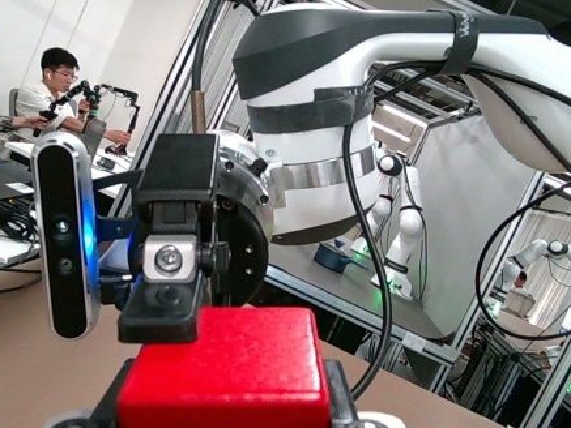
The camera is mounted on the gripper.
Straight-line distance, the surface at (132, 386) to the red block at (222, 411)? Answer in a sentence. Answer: The red block at (222, 411) lies at a distance from the surface at (132, 386) of about 2.4 centimetres.
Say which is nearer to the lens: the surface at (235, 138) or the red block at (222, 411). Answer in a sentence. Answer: For the surface at (235, 138) versus the red block at (222, 411), closer to the camera is the red block at (222, 411).
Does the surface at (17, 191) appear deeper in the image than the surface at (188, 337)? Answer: yes
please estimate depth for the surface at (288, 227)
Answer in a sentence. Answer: The distance between the lens and the surface at (288, 227) is 45.7 centimetres.
